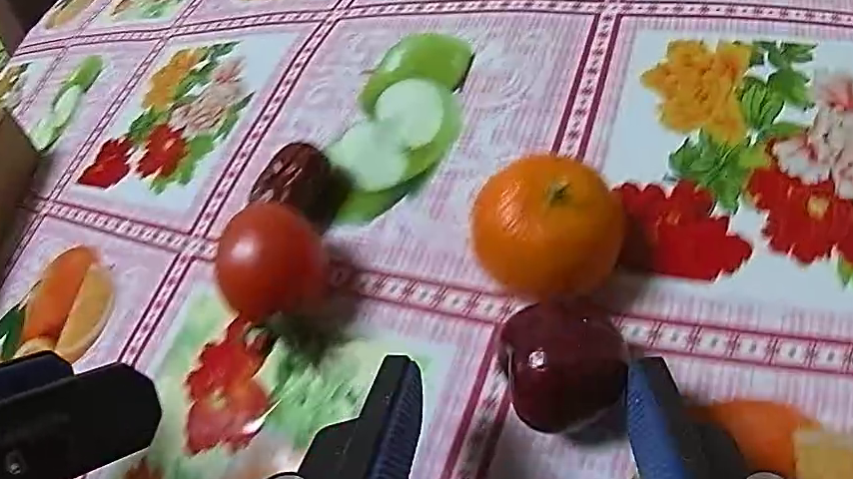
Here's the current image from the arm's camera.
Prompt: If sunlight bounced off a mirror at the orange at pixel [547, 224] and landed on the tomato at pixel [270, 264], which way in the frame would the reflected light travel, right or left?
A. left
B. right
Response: A.

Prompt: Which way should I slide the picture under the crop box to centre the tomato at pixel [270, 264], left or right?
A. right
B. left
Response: A.

